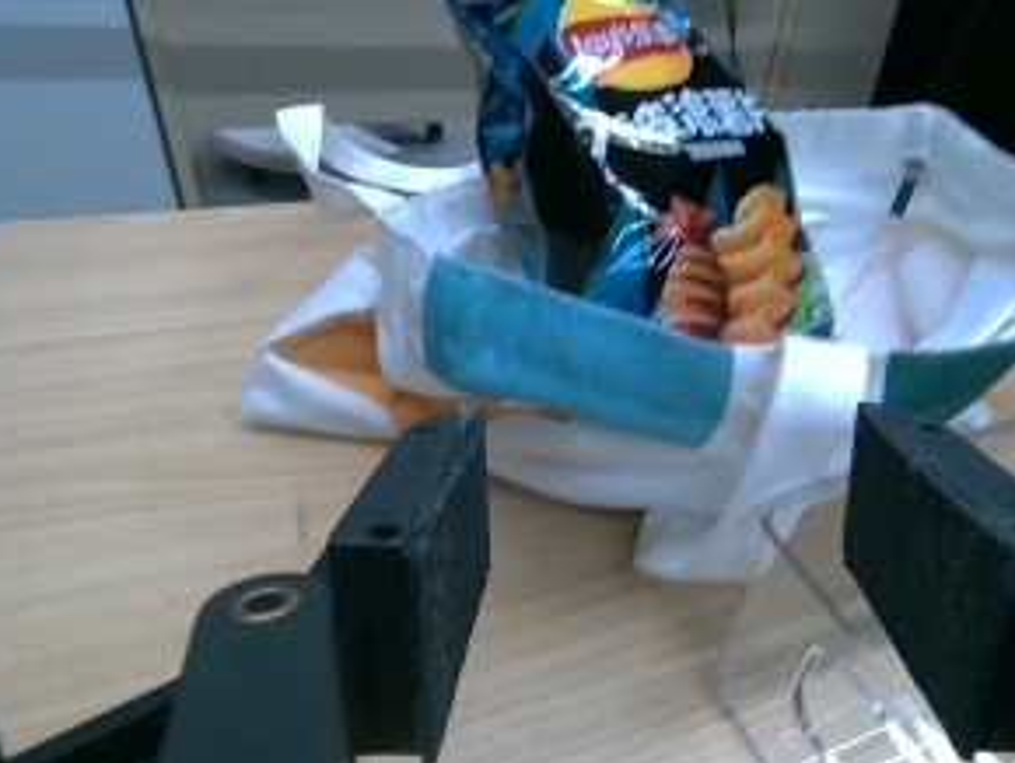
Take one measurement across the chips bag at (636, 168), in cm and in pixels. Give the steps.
Physical span ≈ 12.5 cm
Endpoints: (490, 199), (781, 138)
Apparent span = sqrt((781 - 490)^2 + (199 - 138)^2) = 297 px
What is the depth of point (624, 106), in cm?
28.6
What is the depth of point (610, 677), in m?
0.248
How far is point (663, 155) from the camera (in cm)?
27.8
